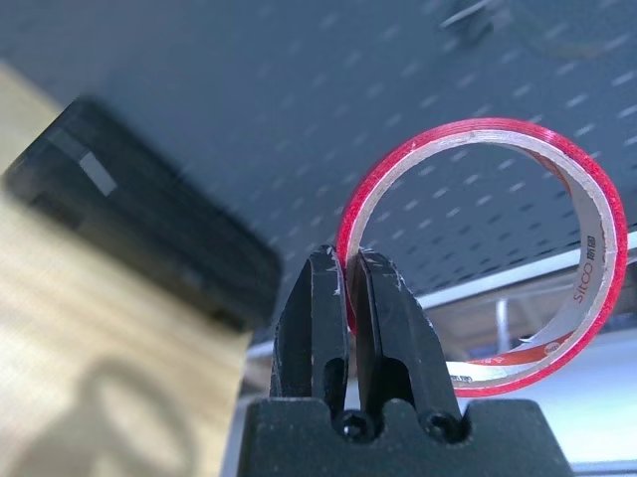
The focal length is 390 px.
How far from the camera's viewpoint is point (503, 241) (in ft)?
1.068

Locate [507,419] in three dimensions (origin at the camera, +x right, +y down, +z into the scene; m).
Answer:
(0.031, 0.029, 0.062)

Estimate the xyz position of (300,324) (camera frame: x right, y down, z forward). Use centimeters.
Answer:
(-0.3, 2.0, 9.0)

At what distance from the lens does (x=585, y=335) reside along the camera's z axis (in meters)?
0.131

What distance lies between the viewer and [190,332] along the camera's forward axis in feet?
0.882

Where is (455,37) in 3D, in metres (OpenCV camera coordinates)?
(0.078, -0.110, 0.215)

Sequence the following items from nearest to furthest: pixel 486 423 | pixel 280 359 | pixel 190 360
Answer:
pixel 486 423 → pixel 280 359 → pixel 190 360

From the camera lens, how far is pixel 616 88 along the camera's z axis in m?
0.231

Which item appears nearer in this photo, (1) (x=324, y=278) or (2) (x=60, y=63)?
(1) (x=324, y=278)

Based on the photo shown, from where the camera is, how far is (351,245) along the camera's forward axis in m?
0.125

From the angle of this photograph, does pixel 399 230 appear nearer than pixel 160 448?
No

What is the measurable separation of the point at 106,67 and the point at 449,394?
26.1cm

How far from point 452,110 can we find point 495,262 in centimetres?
15.9

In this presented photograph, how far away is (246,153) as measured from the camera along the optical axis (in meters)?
0.278

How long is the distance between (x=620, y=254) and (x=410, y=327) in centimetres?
8.8

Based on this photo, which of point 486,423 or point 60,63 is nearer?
point 486,423

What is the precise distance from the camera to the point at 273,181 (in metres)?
0.295

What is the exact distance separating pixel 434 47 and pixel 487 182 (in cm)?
10.9

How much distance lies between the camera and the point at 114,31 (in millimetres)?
224

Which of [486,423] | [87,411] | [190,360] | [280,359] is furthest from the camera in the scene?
[190,360]

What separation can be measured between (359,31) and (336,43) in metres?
0.014

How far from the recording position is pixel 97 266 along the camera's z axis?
23.5cm

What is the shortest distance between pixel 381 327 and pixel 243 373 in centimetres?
22.8
